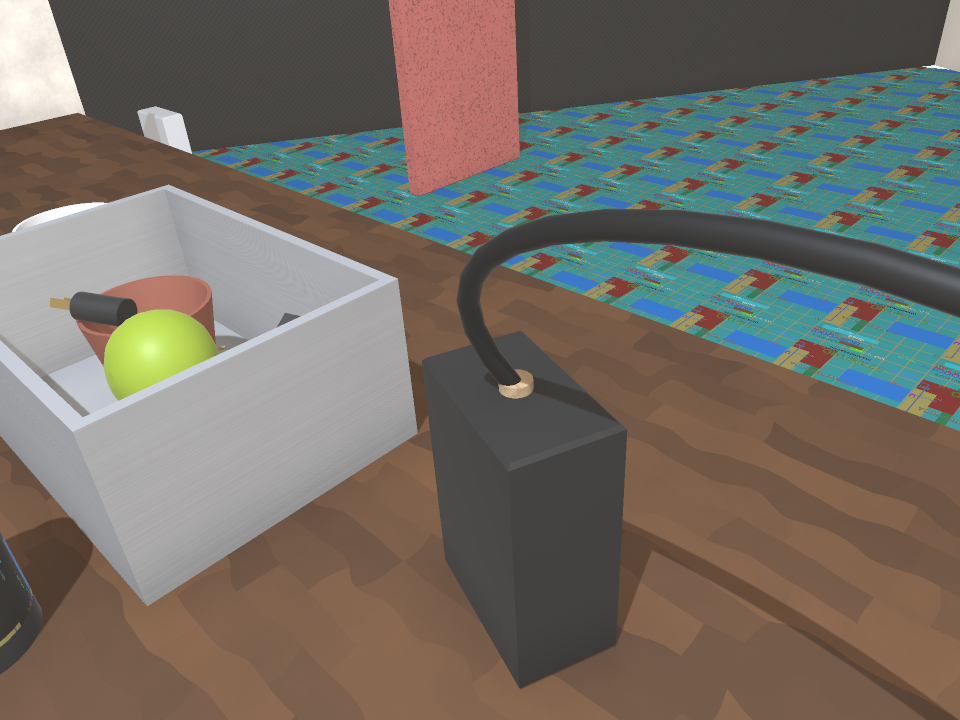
The depth at point (725, 220) is 18.2 cm.
From the lens, point (762, 76) is about 377.7 cm away.
The image puts the charger seen at (97, 308) at a depth of 51.3 cm.
From the camera's viewpoint, the closer of point (109, 560) and point (797, 38) is point (109, 560).
